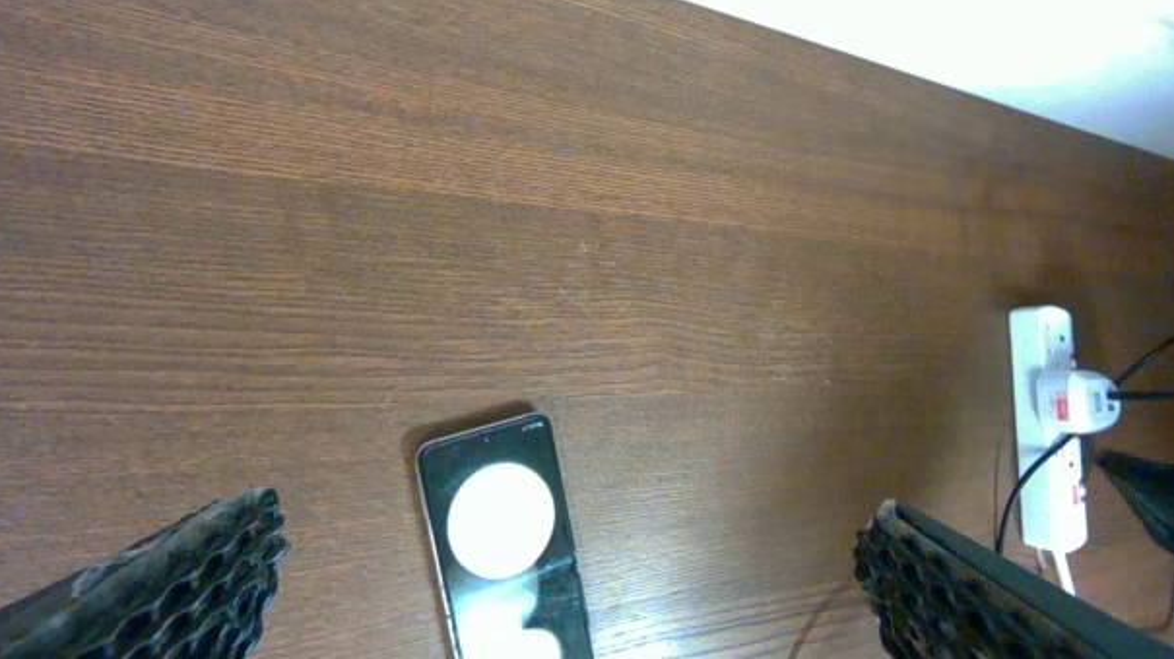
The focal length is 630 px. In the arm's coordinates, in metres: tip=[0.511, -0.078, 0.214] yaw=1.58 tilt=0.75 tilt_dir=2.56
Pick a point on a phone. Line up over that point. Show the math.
Phone: at (488, 468)
Where the gripper would land: (359, 443)
Gap right in the image ≈ 0.061 m
Gap up in the image ≈ -0.013 m
Image right, in the arm's axes = (cos(yaw), sin(yaw)) = (cos(1.58), sin(1.58)) = (-0.009, 1.000)
Image up, in the arm's axes = (-sin(yaw), cos(yaw)) = (-1.000, -0.009)
Move = gap right × image right + gap up × image up = 0.061 × (-0.009, 1.000) + (-0.013) × (-1.000, -0.009) = (0.012, 0.061) m
New position = tip + move = (0.511, -0.078) + (0.012, 0.061) = (0.523, -0.017) m
Length of the move = √(0.012² + 0.061²) = 0.062 m
Lined up already (within 0.02 m)? 0.062 ≥ 0.02, so no
